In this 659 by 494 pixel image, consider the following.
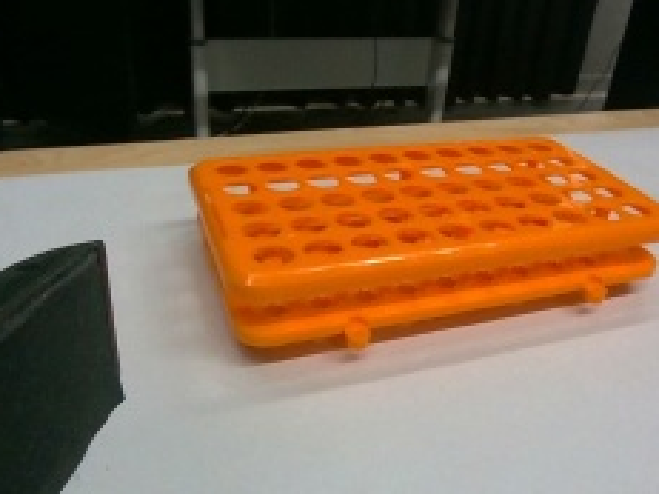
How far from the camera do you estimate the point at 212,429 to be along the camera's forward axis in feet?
0.81

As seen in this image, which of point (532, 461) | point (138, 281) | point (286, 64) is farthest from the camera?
point (286, 64)

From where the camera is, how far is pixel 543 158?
388 mm

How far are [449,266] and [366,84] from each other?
173.5 cm

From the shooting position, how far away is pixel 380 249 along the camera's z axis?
281 millimetres

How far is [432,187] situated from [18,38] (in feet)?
5.92

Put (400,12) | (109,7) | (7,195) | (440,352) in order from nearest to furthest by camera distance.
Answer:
(440,352) → (7,195) → (109,7) → (400,12)

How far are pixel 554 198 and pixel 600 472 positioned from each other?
0.504ft

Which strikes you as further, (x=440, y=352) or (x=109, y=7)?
(x=109, y=7)

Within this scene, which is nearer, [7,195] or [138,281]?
[138,281]

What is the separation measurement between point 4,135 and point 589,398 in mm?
2077

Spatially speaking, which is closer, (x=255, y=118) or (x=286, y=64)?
(x=286, y=64)

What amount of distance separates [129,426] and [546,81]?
273.4 centimetres

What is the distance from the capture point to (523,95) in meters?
2.65

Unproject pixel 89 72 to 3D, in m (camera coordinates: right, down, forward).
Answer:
(-0.641, -0.467, 1.685)

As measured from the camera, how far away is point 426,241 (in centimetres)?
29.7

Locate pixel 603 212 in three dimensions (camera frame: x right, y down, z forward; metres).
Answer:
(0.150, -0.019, 0.331)

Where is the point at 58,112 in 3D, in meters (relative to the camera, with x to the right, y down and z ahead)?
(-0.788, -0.391, 1.837)

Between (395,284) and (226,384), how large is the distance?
0.09m

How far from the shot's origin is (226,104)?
2259 mm

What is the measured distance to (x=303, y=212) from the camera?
30.7 cm

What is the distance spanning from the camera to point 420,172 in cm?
35.5

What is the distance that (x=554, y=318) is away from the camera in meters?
0.32
